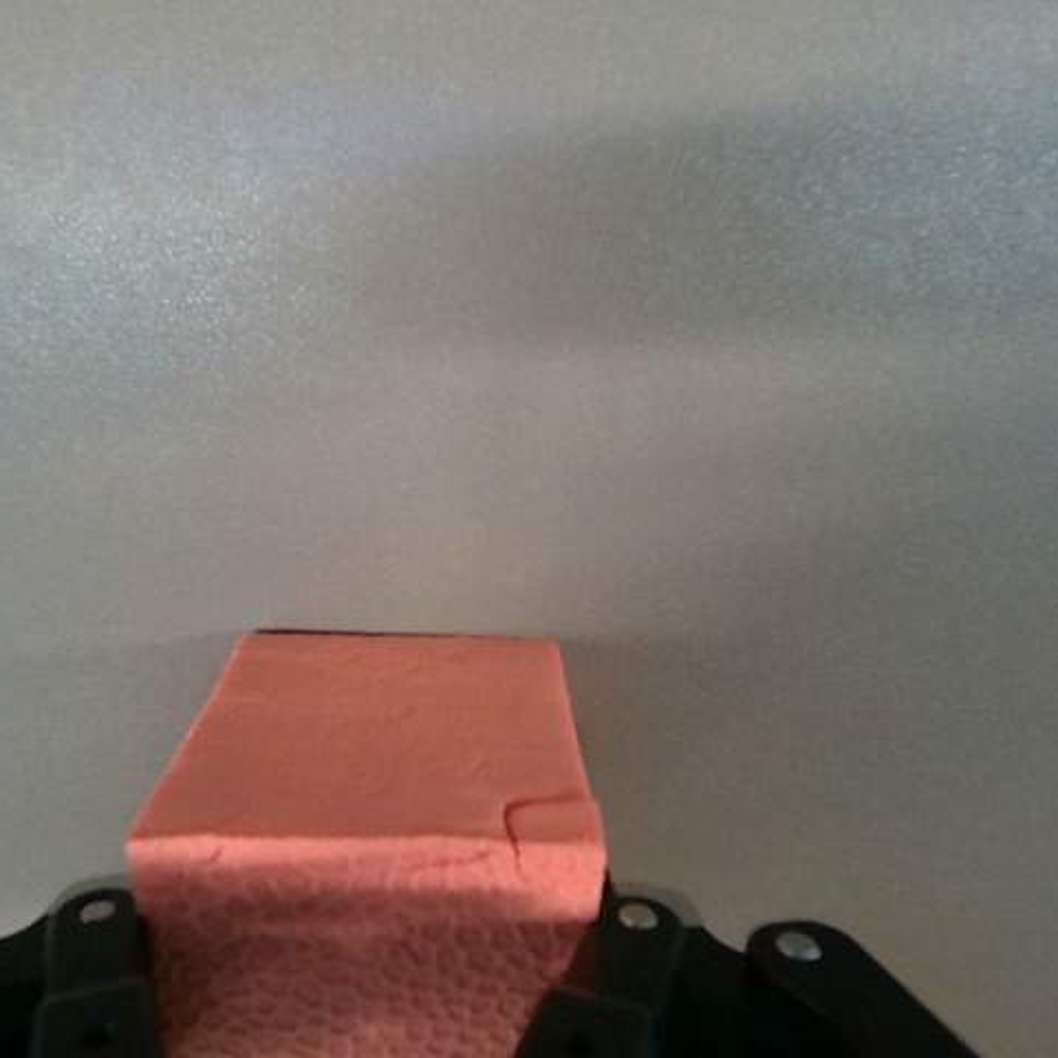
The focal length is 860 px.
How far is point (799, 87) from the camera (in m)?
0.129
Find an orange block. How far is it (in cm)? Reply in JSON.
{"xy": [364, 847], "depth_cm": 10.7}
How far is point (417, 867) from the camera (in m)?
0.107
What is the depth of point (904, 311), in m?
0.138
